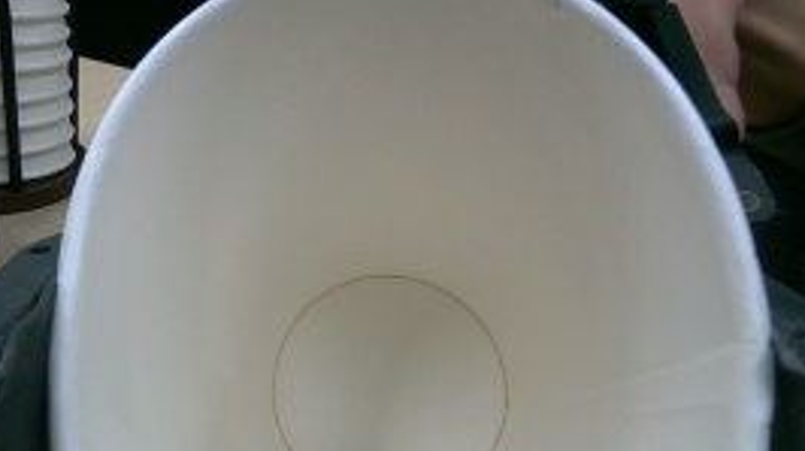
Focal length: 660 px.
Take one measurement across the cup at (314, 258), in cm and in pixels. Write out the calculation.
Actual size ~ 7.8 cm
Edges: (62, 258), (755, 258)
Apparent size = 755 - 62 = 693 px
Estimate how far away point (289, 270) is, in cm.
12.6
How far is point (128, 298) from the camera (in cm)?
8.7
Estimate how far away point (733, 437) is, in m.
0.067
